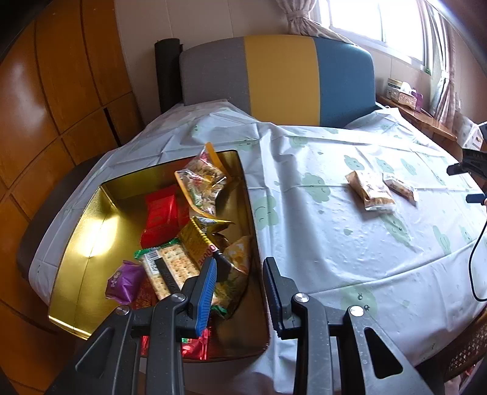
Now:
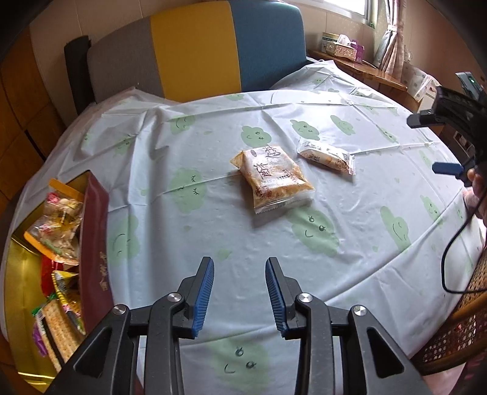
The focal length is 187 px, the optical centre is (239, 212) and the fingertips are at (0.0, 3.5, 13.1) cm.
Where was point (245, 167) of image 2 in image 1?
[357, 181]
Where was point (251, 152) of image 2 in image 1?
[360, 172]
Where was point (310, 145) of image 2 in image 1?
[391, 176]
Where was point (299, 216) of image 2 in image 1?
[388, 219]
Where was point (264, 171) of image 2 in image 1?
[369, 185]
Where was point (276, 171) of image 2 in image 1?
[375, 187]
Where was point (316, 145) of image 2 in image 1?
[395, 177]
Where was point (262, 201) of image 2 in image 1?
[369, 203]
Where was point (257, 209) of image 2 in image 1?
[366, 207]
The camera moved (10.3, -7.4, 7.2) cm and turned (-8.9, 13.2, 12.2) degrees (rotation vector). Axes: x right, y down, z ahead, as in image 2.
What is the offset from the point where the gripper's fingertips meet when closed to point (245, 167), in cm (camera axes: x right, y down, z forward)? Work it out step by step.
Same point in image 1: (357, 181)
Lens distortion: too large to triangulate
Depth ≈ 20.2 cm
Right of the camera = (x - centre x) · depth / focal length = (245 - 239) · 20.2 / 187 = 0.6 cm
Down from the camera = (y - centre y) · depth / focal length = (167 - 212) · 20.2 / 187 = -4.9 cm
Offset = (right, down, depth) - fingertips = (0.6, -4.9, 20.2) - (0.0, 3.5, 13.1) = (0.6, -8.4, 7.1) cm
Would the fingertips close on that exact spot? no
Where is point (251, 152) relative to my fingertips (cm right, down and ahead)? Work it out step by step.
Same point in image 1: (360, 172)
Lens distortion: too large to triangulate
Depth ≈ 21.0 cm
Right of the camera ≈ 1.4 cm
Down from the camera ≈ -7.0 cm
Offset = (right, down, depth) - fingertips = (1.4, -7.0, 21.0) - (0.0, 3.5, 13.1) = (1.4, -10.5, 7.9) cm
Would the fingertips close on that exact spot? no
